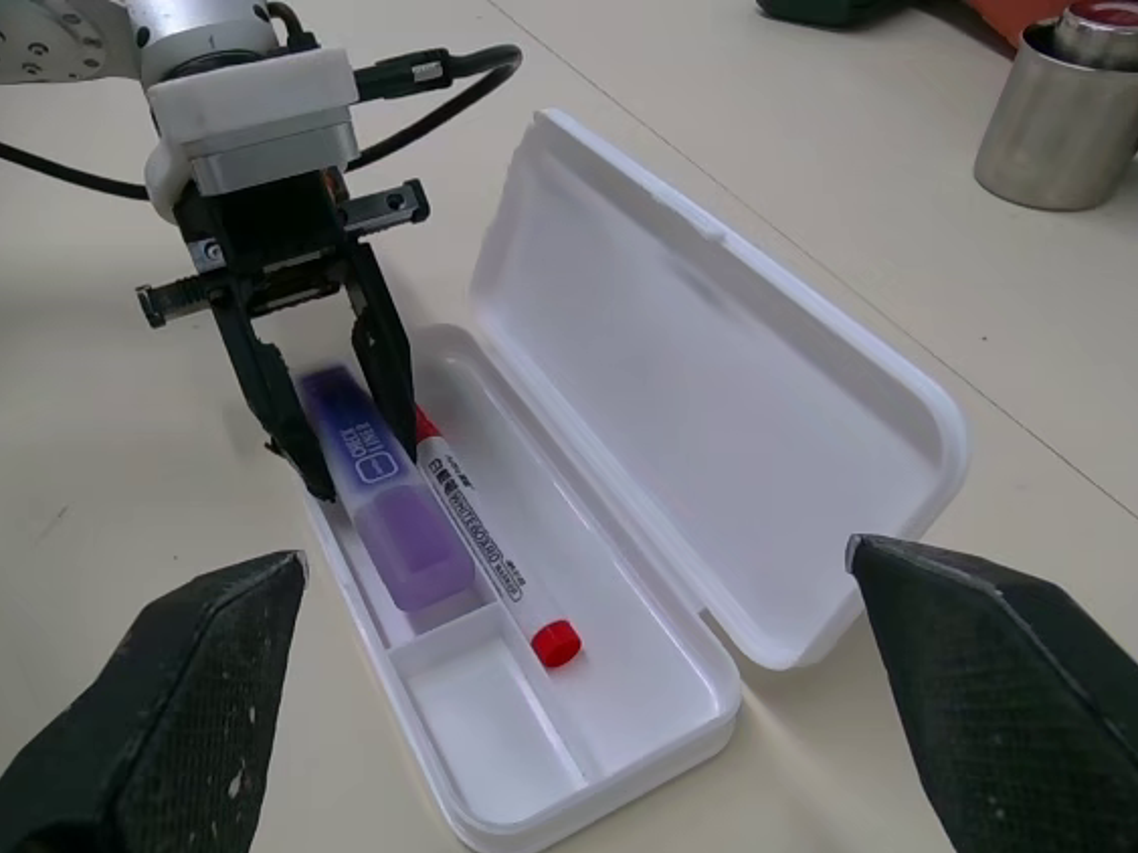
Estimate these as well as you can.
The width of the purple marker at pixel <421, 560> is 25 millimetres.
